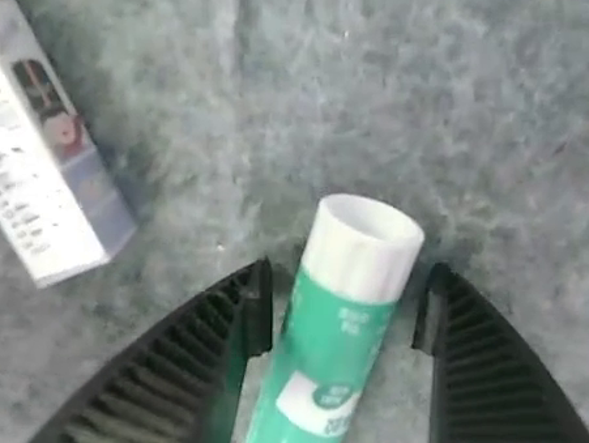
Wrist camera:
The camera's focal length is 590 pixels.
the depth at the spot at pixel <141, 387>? 9.5cm.
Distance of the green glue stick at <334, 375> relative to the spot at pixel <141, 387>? 3.9cm.
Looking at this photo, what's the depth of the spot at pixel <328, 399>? 12.0cm.
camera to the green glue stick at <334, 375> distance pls 11.8cm.
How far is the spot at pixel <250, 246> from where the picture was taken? 12.4cm.
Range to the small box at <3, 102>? 10.4cm.
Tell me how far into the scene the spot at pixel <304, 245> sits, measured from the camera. 12.4cm.
